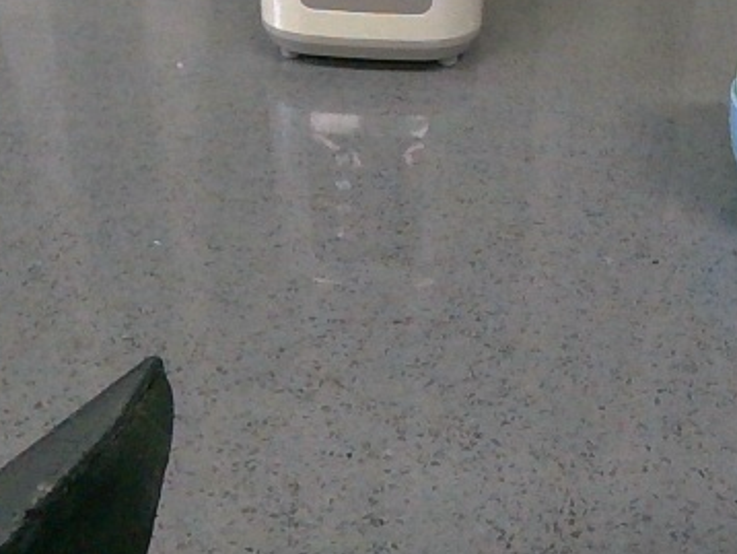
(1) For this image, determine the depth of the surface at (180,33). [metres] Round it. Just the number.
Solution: 0.61
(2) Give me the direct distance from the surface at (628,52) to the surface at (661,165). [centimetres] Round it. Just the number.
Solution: 17
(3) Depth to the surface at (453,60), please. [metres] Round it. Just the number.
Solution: 0.55
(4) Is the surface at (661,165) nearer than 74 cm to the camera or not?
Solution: yes
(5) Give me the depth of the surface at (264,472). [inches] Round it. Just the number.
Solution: 11
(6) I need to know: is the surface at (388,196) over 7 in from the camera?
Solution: yes
